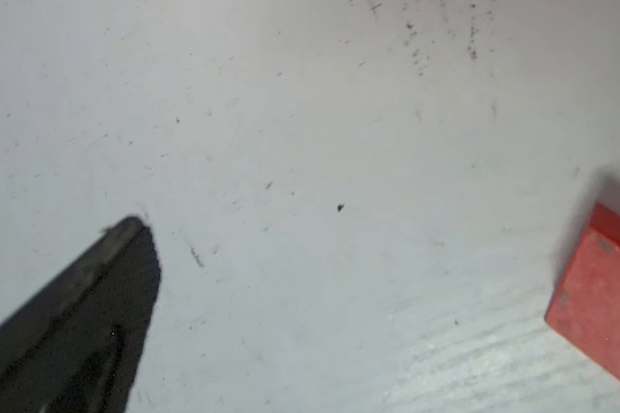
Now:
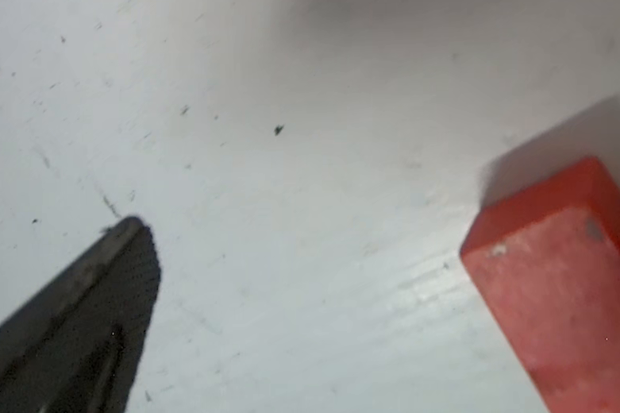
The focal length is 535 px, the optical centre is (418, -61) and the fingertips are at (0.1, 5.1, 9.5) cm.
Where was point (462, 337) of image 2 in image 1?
[463, 380]
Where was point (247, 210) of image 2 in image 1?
[307, 268]
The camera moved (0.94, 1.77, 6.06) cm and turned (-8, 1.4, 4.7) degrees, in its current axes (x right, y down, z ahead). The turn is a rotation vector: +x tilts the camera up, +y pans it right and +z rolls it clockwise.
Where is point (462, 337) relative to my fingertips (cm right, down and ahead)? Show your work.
In image 1: (463, 380)
Lens distortion: small, but non-square pixels can throw off triangulation
Estimated depth: about 12.1 cm
Right of the camera: about 1.0 cm
Down from the camera: about 8.4 cm
From the fingertips = (right, down, depth) - fingertips = (1.0, 8.4, 12.1) - (0.1, 5.1, 9.5) = (0.9, 3.3, 2.6) cm
Between the fingers? no
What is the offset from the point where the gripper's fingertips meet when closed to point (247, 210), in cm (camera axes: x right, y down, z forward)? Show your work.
In image 1: (307, 268)
Lens distortion: small
Corrected for the turn = (307, 268) rotated by (8, -1.4, -4.7) degrees = (324, 182)
Disparity in x = 324 - 247 = 77 px
Pixels from centre = 324 - 418 = -94 px
Depth = (focal length * move right - pixels from centre * move ahead) / disparity = (535 * 0.94 - (-94) * 6.06) / 77 = (502.9 - (-569.64)) / 77 = 1072.54 / 77 = 13.9 cm
Right of the camera: about -4.5 cm
Down from the camera: about 6.6 cm
From the fingertips = (right, down, depth) - fingertips = (-4.5, 6.6, 13.9) - (0.1, 5.1, 9.5) = (-4.6, 1.5, 4.4) cm
Between the fingers? no
